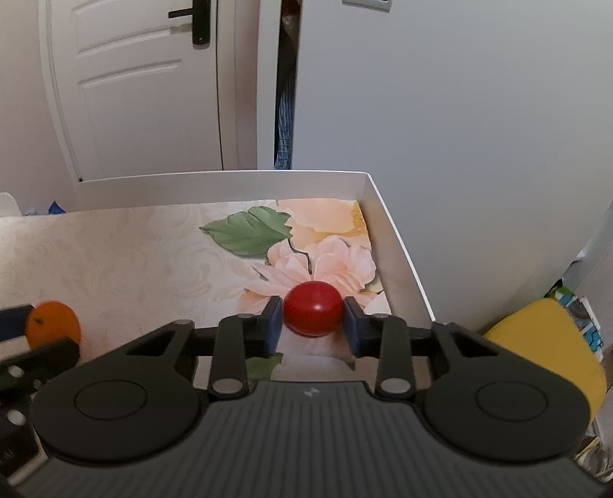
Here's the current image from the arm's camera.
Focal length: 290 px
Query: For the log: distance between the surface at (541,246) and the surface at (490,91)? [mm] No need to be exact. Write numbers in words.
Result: four hundred twenty-seven millimetres
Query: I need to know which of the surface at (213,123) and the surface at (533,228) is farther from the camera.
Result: the surface at (213,123)
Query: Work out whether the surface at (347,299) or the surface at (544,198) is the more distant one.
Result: the surface at (544,198)
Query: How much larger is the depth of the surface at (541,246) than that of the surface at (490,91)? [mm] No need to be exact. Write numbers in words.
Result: two hundred thirty-one millimetres
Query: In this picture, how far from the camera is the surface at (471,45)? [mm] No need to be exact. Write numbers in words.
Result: two hundred thirteen millimetres
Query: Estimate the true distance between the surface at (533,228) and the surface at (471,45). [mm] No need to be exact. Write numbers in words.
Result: three hundred ninety-one millimetres
